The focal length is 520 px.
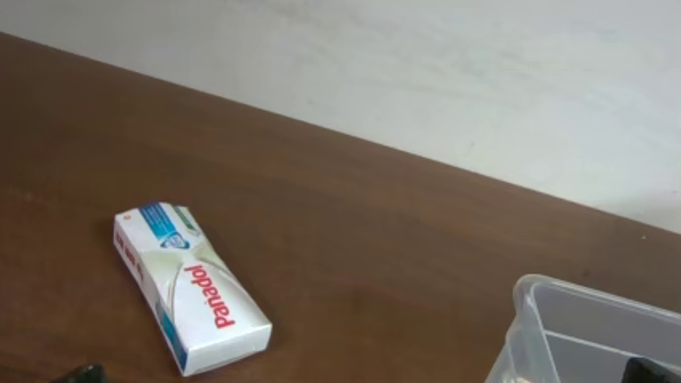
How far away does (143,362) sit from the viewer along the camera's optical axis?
0.931 feet

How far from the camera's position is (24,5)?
0.587 m

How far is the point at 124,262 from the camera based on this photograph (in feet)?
1.135

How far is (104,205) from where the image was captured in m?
0.391

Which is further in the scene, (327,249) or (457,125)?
(457,125)

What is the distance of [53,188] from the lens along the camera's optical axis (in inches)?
15.46

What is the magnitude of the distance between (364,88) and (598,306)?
0.389 metres

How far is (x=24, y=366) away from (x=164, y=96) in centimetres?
36.4

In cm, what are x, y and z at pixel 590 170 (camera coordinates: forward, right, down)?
(61.9, 30.6, -2.6)

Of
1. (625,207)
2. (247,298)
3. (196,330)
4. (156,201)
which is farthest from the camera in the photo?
(625,207)

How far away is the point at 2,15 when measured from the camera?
59.4cm

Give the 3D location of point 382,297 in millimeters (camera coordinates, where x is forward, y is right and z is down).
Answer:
(385, 31, 79)

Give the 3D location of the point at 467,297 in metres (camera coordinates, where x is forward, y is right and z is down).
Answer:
(0.412, 0.102, 0.085)

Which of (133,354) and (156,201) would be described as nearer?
(133,354)

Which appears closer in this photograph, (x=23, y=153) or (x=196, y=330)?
(x=196, y=330)

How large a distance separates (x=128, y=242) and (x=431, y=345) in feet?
0.684

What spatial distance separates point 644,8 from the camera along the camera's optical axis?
20.92 inches

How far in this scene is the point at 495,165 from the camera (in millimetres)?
626

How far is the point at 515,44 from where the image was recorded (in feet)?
1.839

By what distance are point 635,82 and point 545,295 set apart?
413 millimetres

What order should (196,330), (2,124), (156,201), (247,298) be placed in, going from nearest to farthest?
(196,330) → (247,298) → (156,201) → (2,124)

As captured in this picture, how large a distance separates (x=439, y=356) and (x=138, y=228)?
0.213 m

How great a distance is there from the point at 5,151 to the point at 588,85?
568 mm
